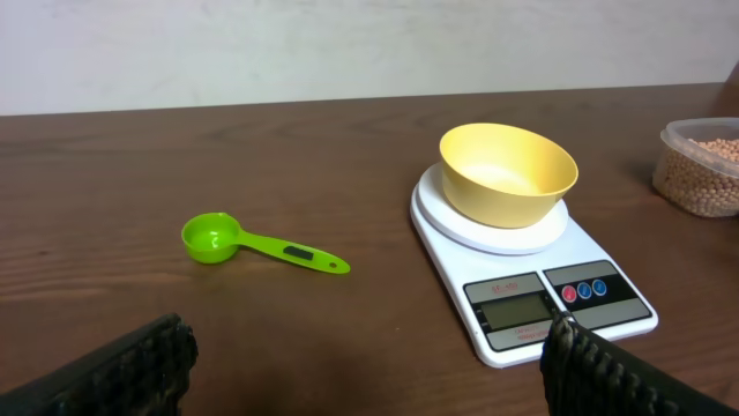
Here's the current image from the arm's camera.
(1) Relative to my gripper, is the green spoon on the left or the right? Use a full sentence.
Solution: In the photo, the green spoon is found to the left of the gripper.
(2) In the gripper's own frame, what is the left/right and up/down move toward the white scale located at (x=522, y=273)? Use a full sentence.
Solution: To center the white scale located at (x=522, y=273) on the tool axis, the gripper moves 12.2 cm to the right and 10.8 cm down.
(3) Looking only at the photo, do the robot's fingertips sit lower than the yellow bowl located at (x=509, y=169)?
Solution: Yes.
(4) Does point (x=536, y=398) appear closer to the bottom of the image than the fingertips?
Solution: Yes.
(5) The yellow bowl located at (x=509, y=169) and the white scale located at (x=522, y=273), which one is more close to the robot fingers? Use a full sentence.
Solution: In the comparison of the yellow bowl and the white scale, the gripper's nearest is the white scale.
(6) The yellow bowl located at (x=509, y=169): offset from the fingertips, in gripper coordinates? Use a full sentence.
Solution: In the end effector's own frame, reaching the yellow bowl located at (x=509, y=169) takes a move of 14.0 cm to the right, 6.0 cm down and 28.9 cm forward.
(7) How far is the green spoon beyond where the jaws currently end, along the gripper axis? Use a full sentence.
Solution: Counting only the direction the gripper points, the green spoon is ahead of the jaw tips by 21.2 cm.
